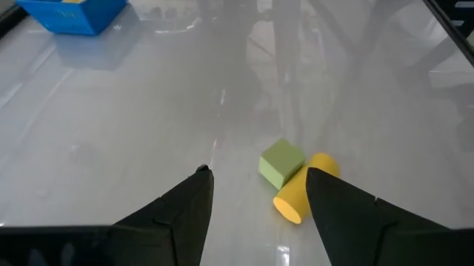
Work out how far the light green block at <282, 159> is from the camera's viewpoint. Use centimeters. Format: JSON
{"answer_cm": 21.4}

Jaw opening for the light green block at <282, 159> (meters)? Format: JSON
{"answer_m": 0.039}

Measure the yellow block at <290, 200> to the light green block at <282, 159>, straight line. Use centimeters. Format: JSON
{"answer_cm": 3.8}

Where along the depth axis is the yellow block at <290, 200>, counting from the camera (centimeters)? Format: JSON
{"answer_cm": 19.3}

